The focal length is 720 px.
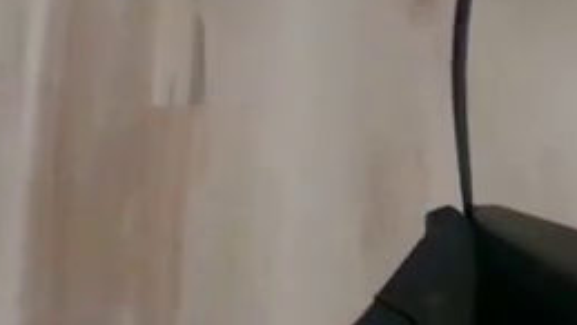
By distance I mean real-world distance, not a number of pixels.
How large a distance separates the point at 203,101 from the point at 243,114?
1.3 centimetres

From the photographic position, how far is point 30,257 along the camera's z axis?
0.773 feet

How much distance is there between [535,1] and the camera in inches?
7.57

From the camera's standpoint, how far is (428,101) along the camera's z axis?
200 mm

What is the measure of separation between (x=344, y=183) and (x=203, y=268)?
4.8 cm

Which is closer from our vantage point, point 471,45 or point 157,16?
point 471,45

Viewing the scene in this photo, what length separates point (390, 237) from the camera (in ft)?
0.658

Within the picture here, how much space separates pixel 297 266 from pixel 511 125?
0.234 ft

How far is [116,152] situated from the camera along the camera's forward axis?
22.9cm

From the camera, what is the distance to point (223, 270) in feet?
0.705

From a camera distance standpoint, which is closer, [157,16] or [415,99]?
[415,99]

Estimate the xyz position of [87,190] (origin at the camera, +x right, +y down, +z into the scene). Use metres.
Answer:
(-0.059, 0.008, 0.231)

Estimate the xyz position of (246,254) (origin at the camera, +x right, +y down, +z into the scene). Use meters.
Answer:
(-0.011, 0.026, 0.214)

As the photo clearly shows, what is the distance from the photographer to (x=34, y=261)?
235 millimetres

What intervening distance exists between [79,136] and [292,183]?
0.231 feet

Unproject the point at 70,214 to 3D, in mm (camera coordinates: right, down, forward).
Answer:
(-64, 15, 233)

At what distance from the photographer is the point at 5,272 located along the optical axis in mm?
238

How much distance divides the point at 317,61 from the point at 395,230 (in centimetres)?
5.4

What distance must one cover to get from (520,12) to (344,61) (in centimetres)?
5.2

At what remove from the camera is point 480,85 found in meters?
0.196
